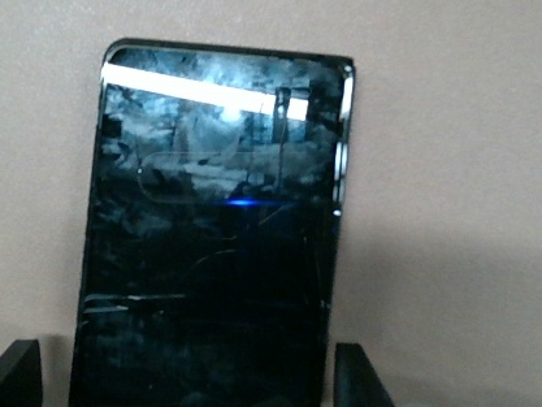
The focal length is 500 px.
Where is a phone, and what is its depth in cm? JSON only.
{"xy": [208, 273], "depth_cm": 14.1}
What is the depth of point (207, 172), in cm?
14.2
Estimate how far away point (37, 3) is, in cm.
15.6
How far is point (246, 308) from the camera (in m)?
0.14
